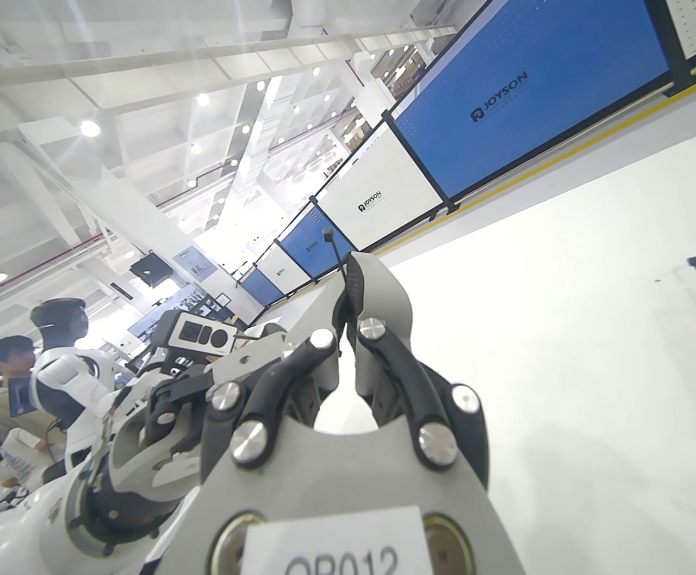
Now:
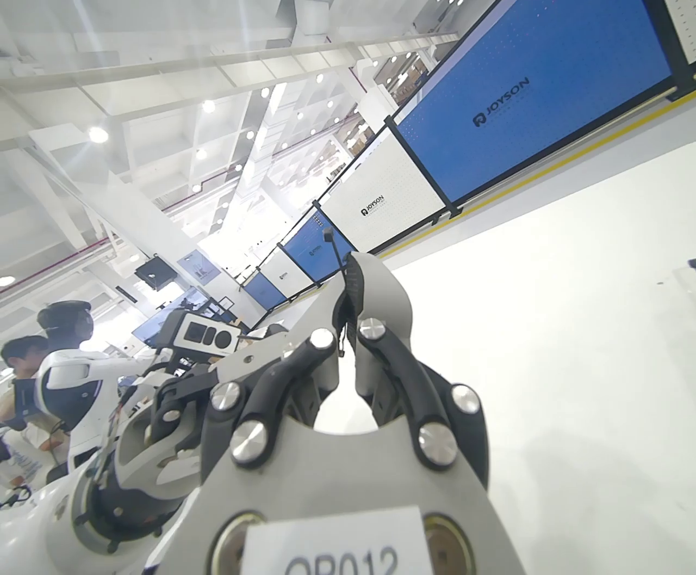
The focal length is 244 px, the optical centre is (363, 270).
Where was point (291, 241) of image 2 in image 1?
[288, 237]
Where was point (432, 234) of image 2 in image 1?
[429, 230]
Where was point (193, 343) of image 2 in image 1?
[188, 342]
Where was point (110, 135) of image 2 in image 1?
[102, 129]
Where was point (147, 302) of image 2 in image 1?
[143, 299]
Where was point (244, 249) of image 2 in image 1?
[241, 245]
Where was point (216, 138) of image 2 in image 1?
[211, 132]
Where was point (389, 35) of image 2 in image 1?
[386, 27]
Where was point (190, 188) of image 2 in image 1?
[185, 183]
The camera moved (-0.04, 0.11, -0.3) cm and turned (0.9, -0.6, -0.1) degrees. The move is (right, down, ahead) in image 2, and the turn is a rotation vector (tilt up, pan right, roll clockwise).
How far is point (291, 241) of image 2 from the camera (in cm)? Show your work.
Same point in image 1: (288, 237)
Lens distortion: small
Corrected for the turn = (288, 237) rotated by (-0.9, 0.6, 0.1) degrees = (291, 241)
Disparity in x = 291 - 291 = 0 px, too small to triangulate
Depth by eye ~ 383.4 cm
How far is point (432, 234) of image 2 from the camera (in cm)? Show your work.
Same point in image 1: (429, 230)
Lens distortion: small
Corrected for the turn = (429, 230) rotated by (-0.9, 0.6, 0.1) degrees = (432, 234)
Disparity in x = 432 - 432 = 0 px, too small to triangulate
Depth by eye ~ 251.8 cm
